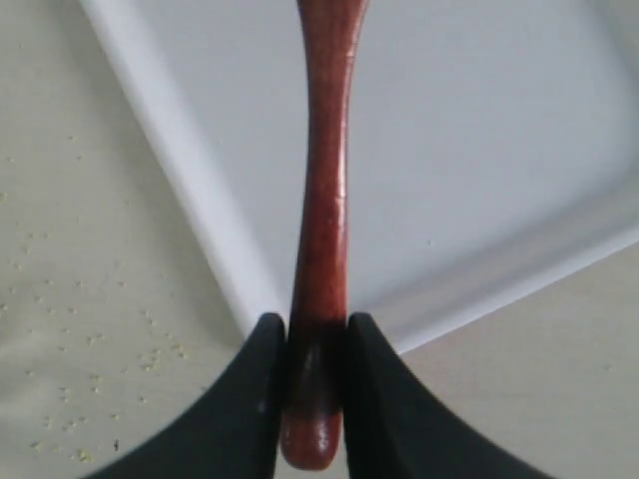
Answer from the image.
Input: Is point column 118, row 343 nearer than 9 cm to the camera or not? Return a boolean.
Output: False
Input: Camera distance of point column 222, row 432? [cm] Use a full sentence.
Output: The distance from the camera to point column 222, row 432 is 7.0 cm.
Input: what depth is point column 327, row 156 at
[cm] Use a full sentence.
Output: Point column 327, row 156 has a depth from the camera of 10.7 cm.
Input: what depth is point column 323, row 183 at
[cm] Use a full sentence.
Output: In this image, the depth of point column 323, row 183 is roughly 10.6 cm.
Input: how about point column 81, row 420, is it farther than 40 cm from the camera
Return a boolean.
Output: False
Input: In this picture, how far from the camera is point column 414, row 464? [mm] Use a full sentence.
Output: From the viewpoint of this photo, point column 414, row 464 is 62 mm away.
